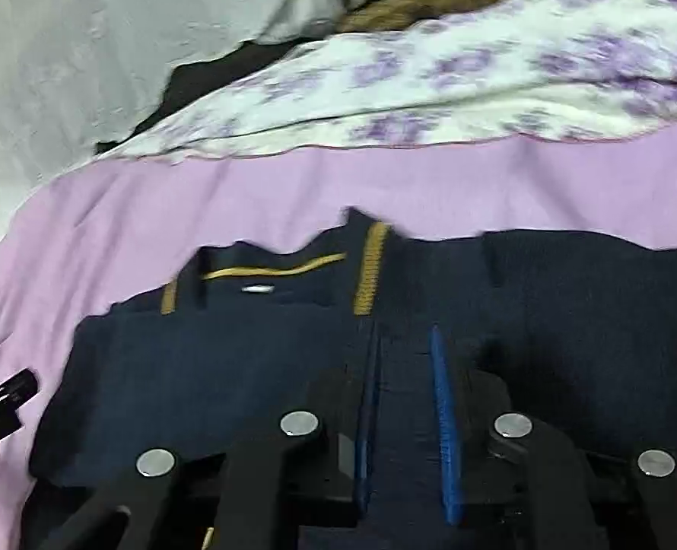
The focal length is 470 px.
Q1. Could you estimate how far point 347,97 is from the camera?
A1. Roughly 31.7cm

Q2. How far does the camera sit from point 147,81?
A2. Roughly 59.6cm

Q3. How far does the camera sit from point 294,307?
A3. Roughly 23.8cm

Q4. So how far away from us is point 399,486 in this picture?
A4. Roughly 15.0cm

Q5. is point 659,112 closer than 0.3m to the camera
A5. Yes

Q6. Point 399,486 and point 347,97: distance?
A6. Roughly 26.0cm

